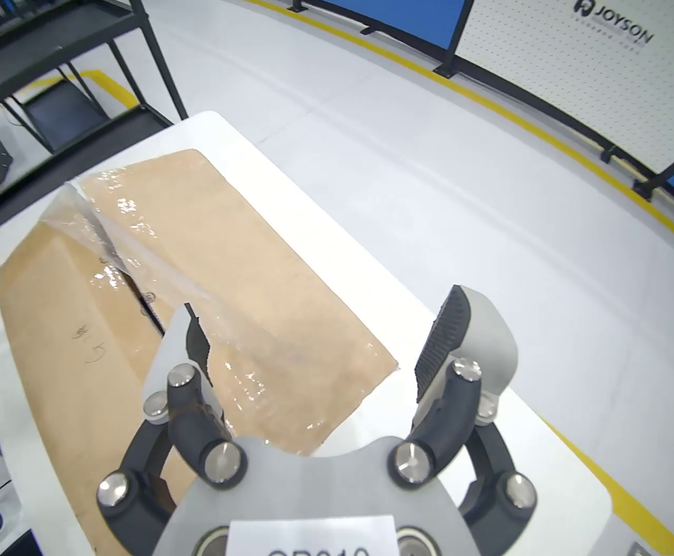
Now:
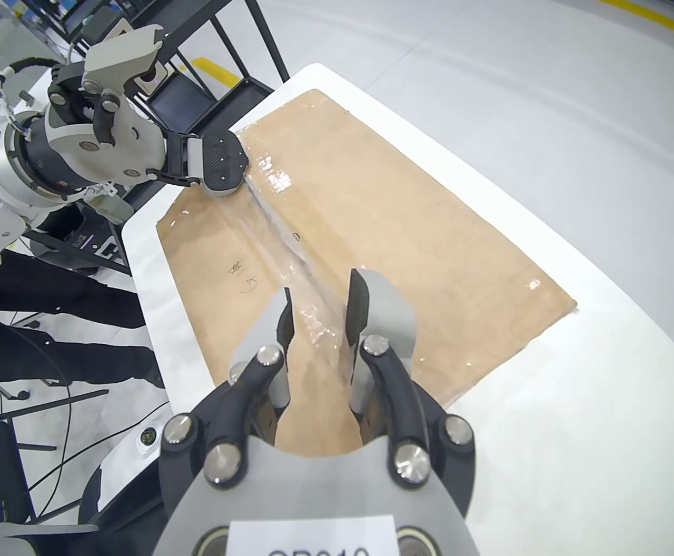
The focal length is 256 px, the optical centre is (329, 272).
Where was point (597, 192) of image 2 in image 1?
[455, 243]
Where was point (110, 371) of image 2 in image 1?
out of view
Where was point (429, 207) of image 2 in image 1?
[289, 276]
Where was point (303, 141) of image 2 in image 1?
[177, 199]
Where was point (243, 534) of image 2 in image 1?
on the gripper
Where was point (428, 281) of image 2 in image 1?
[281, 346]
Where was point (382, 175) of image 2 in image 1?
[250, 242]
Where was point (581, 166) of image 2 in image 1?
[443, 222]
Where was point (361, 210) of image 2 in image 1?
[226, 276]
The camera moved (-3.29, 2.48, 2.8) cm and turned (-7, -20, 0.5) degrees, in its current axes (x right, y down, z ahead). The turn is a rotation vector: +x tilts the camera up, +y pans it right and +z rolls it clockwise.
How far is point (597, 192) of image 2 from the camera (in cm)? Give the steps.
In image 1: (455, 243)
Lens distortion: too large to triangulate
Depth: about 81.5 cm
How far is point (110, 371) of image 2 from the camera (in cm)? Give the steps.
In image 1: out of view, so can't triangulate
Depth: about 81.0 cm
